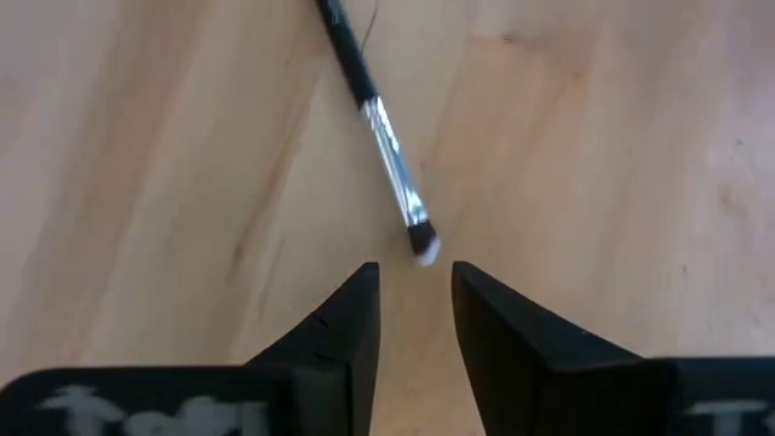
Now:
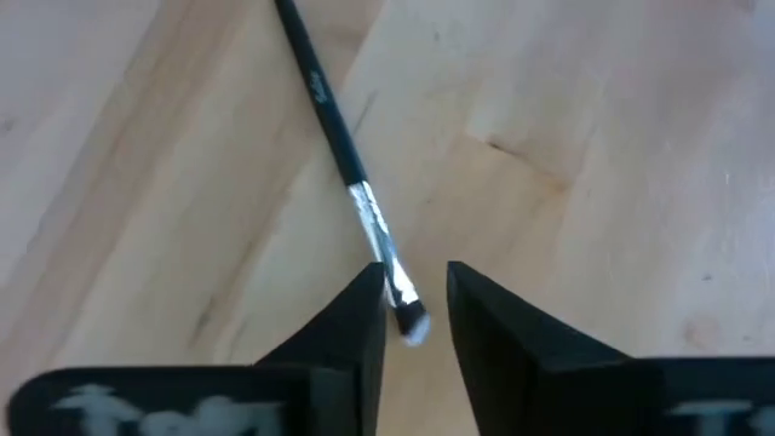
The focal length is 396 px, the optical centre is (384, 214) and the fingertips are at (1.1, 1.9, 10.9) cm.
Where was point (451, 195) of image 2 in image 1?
[466, 96]
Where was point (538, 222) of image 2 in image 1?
[559, 111]
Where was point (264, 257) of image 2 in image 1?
[288, 184]
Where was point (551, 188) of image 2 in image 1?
[569, 76]
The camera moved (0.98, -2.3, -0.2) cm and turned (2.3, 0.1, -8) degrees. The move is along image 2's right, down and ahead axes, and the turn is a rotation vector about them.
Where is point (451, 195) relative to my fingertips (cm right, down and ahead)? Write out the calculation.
Same point in image 1: (466, 96)
Lens distortion: small
With the camera's turn undone = (466, 96) rotated by (-2.3, -0.1, 8) degrees = (479, 125)
Shift in y = 125 − 195 = -70 px
Pixels from centre = 125 − 214 = -89 px
Depth = (focal length × move down − pixels from centre × move ahead) ÷ shift = (396 × (-2.3) − (-89) × (-0.2)) ÷ (-70) = (-910.8 − 17.8) ÷ (-70) = -928.6 ÷ (-70) = 13.3 cm
Right of the camera = (x − centre x) × depth ÷ focal length = (451 − 384) × 13.3 ÷ 396 = 2.3 cm
Down from the camera = (y − centre y) × depth ÷ focal length = (195 − 214) × 13.3 ÷ 396 = -0.6 cm
From the fingertips = (right, down, depth) − fingertips = (2.3, -0.6, 13.3) − (1.1, 1.9, 10.9) = (1.2, -2.5, 2.4) cm
Between the fingers? no
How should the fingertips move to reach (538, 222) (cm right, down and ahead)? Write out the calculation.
Same point in image 1: (559, 111)
Lens distortion: small
With the camera's turn undone = (559, 111) rotated by (-2.3, -0.1, 8) degrees = (568, 153)
Shift in y = 153 − 222 = -69 px
Pixels from centre = 153 − 214 = -61 px
Depth = (focal length × move down − pixels from centre × move ahead) ÷ shift = (396 × (-2.3) − (-61) × (-0.2)) ÷ (-69) = (-910.8 − 12.2) ÷ (-69) = -923 ÷ (-69) = 13.4 cm
Right of the camera = (x − centre x) × depth ÷ focal length = (538 − 384) × 13.4 ÷ 396 = 5.2 cm
Down from the camera = (y − centre y) × depth ÷ focal length = (222 − 214) × 13.4 ÷ 396 = 0.3 cm
From the fingertips = (right, down, depth) − fingertips = (5.2, 0.3, 13.4) − (1.1, 1.9, 10.9) = (4.1, -1.6, 2.5) cm
Between the fingers? no
